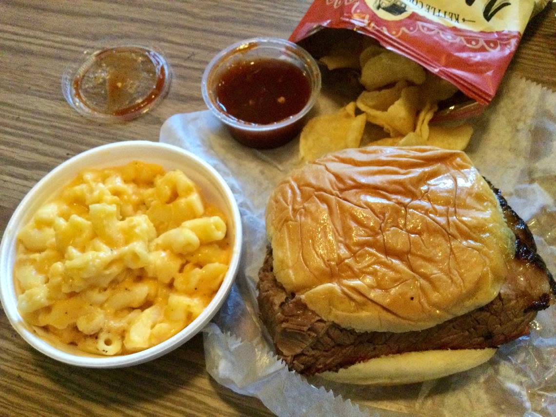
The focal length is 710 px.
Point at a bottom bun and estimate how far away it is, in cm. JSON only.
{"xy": [410, 367], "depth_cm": 30.9}
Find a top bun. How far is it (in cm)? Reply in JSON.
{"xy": [389, 238], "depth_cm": 30.0}
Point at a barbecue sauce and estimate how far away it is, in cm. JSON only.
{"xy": [263, 99], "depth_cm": 39.2}
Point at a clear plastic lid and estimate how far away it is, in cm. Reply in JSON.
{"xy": [117, 82], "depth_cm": 42.7}
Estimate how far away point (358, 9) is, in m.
0.363
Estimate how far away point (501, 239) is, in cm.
30.3
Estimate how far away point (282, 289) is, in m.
0.315
